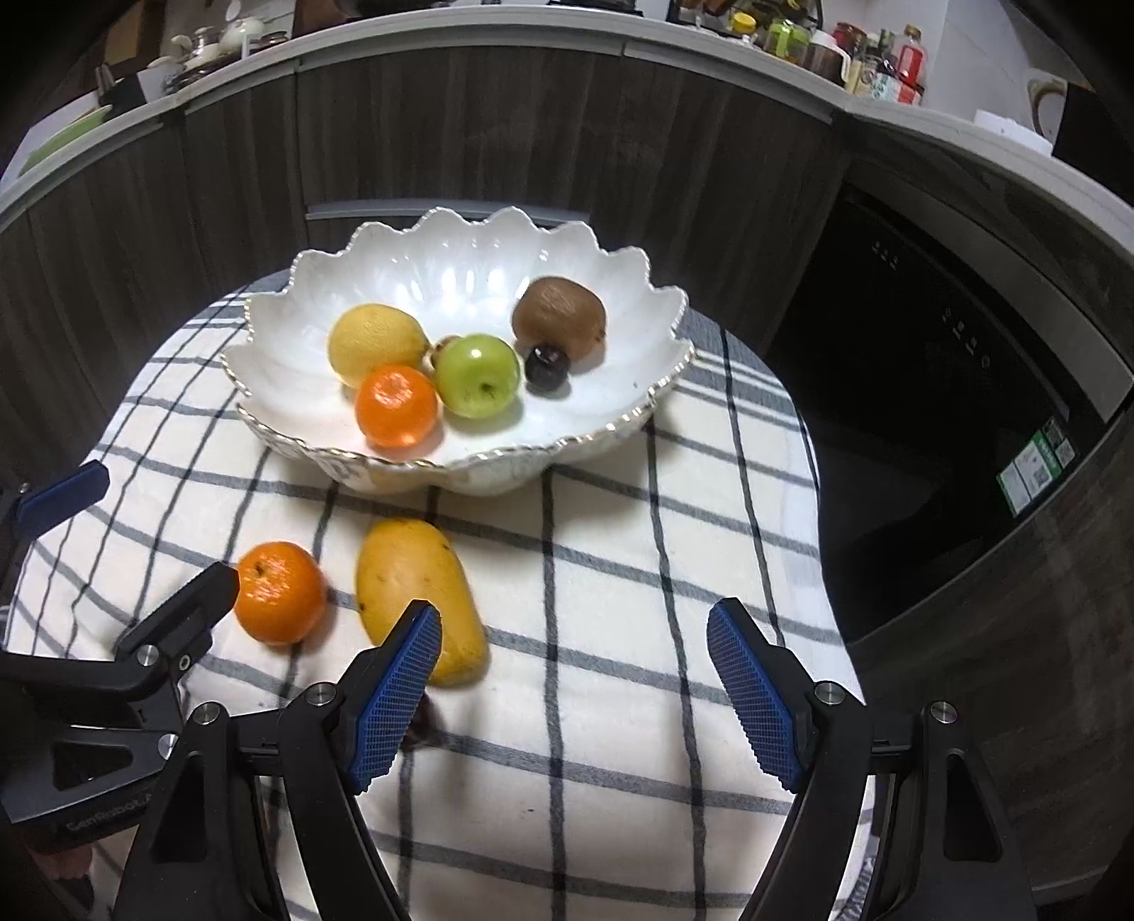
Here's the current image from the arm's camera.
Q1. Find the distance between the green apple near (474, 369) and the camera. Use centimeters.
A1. 21.6cm

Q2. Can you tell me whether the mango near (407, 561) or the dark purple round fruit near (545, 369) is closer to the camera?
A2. The mango

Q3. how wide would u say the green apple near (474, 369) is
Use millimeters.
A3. 47mm

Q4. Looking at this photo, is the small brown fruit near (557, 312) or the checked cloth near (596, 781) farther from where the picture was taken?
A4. The small brown fruit

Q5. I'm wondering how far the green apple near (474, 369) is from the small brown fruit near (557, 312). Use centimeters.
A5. 7.2cm

